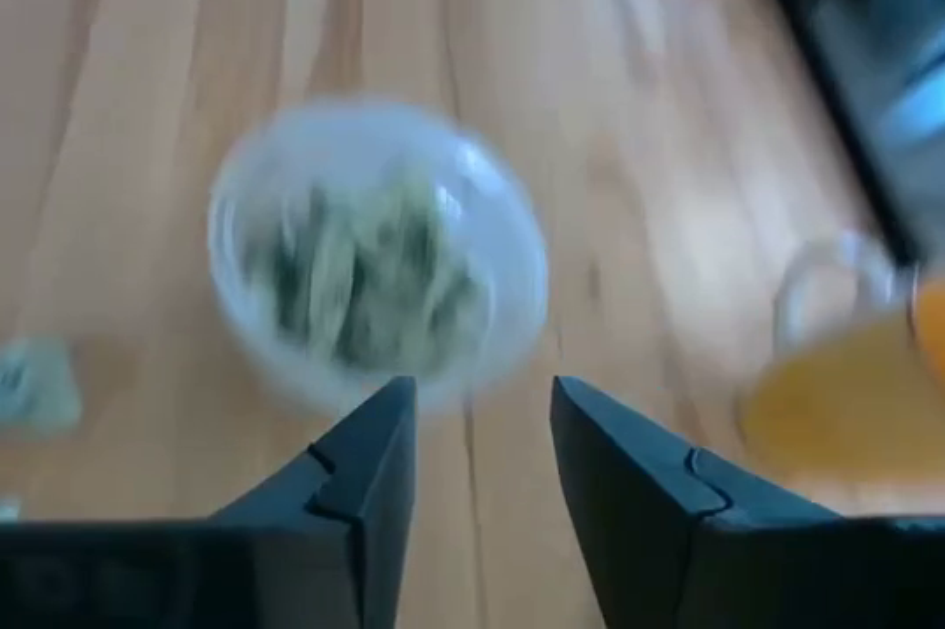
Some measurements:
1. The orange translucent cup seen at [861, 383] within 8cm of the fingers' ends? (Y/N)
N.
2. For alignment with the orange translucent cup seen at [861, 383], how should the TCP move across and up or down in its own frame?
Right 16.4cm, down 5.6cm.
